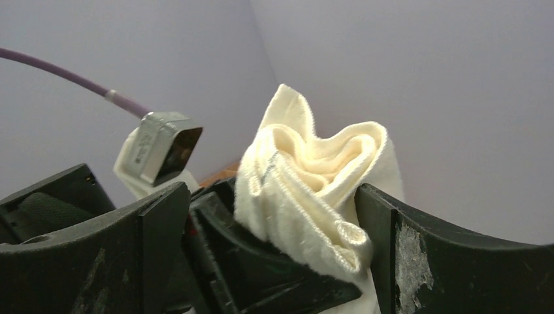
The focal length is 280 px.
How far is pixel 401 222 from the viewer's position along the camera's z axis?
0.301 feet

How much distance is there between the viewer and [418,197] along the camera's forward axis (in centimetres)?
64.5

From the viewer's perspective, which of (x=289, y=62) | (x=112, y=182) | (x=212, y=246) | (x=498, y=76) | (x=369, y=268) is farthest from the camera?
(x=289, y=62)

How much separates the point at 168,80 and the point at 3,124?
294 millimetres

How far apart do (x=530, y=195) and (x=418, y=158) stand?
0.193m

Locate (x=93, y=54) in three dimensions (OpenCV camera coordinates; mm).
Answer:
(-364, -195, 542)

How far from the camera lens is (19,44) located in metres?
0.474

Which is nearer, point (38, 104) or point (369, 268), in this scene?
point (369, 268)

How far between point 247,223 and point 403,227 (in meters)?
0.110

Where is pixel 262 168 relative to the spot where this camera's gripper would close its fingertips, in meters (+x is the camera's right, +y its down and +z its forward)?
(-0.004, -0.012, 0.000)

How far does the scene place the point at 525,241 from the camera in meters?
0.518

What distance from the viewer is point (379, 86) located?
23.68 inches

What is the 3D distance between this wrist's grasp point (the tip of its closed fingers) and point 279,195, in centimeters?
1.2

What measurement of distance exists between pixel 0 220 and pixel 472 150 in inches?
24.84

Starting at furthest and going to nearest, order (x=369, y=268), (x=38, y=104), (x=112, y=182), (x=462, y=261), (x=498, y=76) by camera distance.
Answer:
(x=112, y=182), (x=38, y=104), (x=498, y=76), (x=369, y=268), (x=462, y=261)

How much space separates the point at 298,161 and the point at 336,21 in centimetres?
54.4

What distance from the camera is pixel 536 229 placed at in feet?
1.632

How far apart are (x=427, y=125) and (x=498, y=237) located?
0.259 meters

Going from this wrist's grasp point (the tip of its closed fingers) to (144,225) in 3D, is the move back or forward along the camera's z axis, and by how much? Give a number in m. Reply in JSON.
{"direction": "back", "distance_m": 0.047}

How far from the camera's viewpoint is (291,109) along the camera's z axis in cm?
19.5

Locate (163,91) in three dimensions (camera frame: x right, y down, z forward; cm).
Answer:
(-26.4, -14.3, 62.9)

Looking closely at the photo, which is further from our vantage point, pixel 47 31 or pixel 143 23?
pixel 143 23

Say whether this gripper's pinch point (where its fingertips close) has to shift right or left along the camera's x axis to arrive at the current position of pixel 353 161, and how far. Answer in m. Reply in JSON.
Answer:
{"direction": "right", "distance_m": 0.043}

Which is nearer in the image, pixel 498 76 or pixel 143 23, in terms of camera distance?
pixel 498 76

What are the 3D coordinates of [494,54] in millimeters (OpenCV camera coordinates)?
(333, -158, 439)

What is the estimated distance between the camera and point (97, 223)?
0.091m

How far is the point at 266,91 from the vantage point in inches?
32.19
